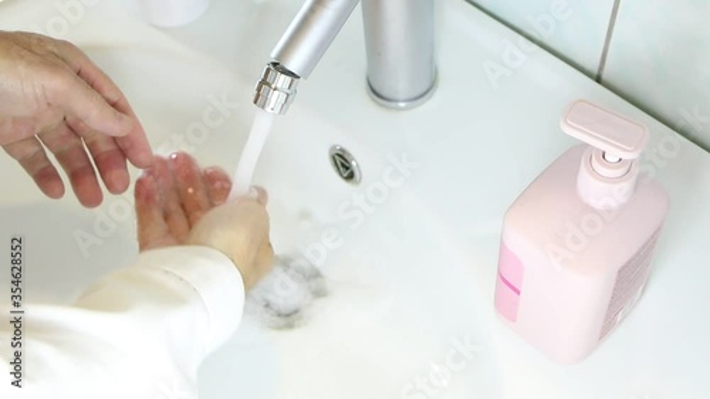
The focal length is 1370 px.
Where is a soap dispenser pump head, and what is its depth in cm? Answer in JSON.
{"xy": [605, 154], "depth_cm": 75.2}
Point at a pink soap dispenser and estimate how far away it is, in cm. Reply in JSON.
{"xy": [581, 237], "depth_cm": 76.4}
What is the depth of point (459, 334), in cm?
88.5
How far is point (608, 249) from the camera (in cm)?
76.2
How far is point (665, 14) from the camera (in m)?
0.848
